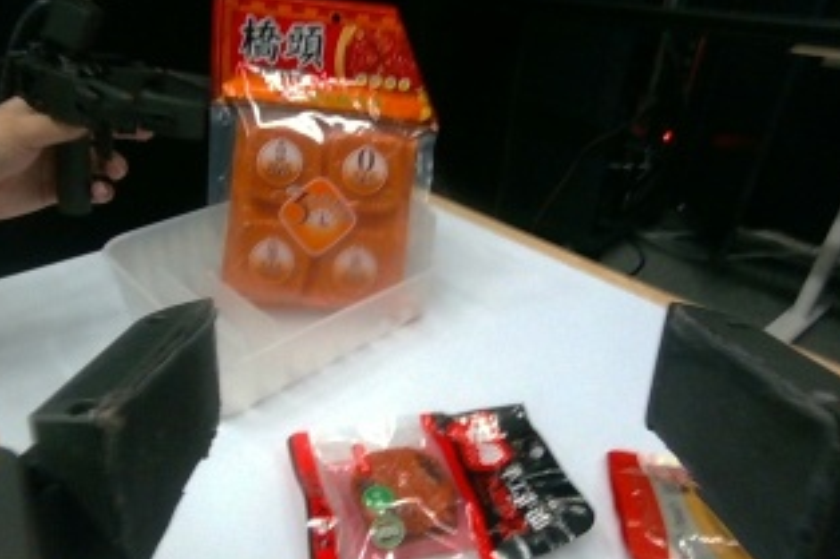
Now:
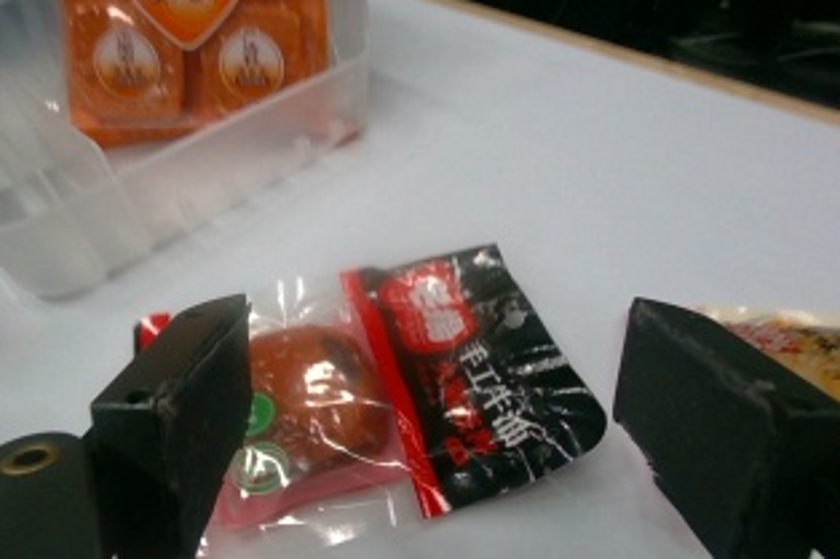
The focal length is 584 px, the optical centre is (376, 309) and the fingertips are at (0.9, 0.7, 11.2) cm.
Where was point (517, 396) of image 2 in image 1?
[540, 500]
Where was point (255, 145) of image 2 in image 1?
[356, 323]
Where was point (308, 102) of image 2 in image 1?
[393, 298]
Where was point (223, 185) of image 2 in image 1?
[331, 348]
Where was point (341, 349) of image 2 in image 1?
[428, 464]
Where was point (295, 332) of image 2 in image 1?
[397, 451]
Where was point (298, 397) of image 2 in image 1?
[405, 490]
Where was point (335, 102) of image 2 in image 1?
[409, 297]
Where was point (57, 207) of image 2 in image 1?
[232, 360]
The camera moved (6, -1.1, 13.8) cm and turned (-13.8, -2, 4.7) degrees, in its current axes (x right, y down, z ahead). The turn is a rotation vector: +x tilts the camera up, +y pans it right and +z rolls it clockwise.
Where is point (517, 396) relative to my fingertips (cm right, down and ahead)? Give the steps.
Same point in image 1: (540, 500)
Lens distortion: small
Without the rotation = (540, 500) rotated by (13.8, 2, -4.7) degrees = (563, 340)
Shift in y = 340 − 396 = -56 px
Pixels from centre = 340 − 309 = 31 px
Depth = (focal length × move down − pixels from centre × move ahead) ÷ shift = (584 × (-1.1) − 31 × 13.8) ÷ (-56) = (-642.4 − 427.8) ÷ (-56) = -1070.2 ÷ (-56) = 19.1 cm
Right of the camera = (x − centre x) × depth ÷ focal length = (517 − 376) × 19.1 ÷ 584 = 4.6 cm
Down from the camera = (y − centre y) × depth ÷ focal length = (396 − 309) × 19.1 ÷ 584 = 2.8 cm
From the fingertips = (right, down, depth) − fingertips = (4.6, 2.8, 19.1) − (0.9, 0.7, 11.2) = (3.7, 2.1, 7.9) cm
Is that point where the fingertips would close? no
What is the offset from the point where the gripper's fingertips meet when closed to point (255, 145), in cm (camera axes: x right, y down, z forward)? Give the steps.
Same point in image 1: (356, 323)
Lens distortion: small
Without the rotation = (356, 323) rotated by (13.8, 2, -4.7) degrees = (372, 181)
Shift in x = 372 − 255 = 117 px
Pixels from centre = 372 − 376 = -4 px
Depth = (focal length × move right − pixels from centre × move ahead) ÷ shift = (584 × 6 − (-4) × 13.8) ÷ 117 = (3504 − (-55.2)) ÷ 117 = 3559.2 ÷ 117 = 30.4 cm
Right of the camera = (x − centre x) × depth ÷ focal length = (255 − 376) × 30.4 ÷ 584 = -6.3 cm
Down from the camera = (y − centre y) × depth ÷ focal length = (145 − 309) × 30.4 ÷ 584 = -8.5 cm
From the fingertips = (right, down, depth) − fingertips = (-6.3, -8.5, 30.4) − (0.9, 0.7, 11.2) = (-7.2, -9.2, 19.2) cm
Is that point where the fingertips would close? no
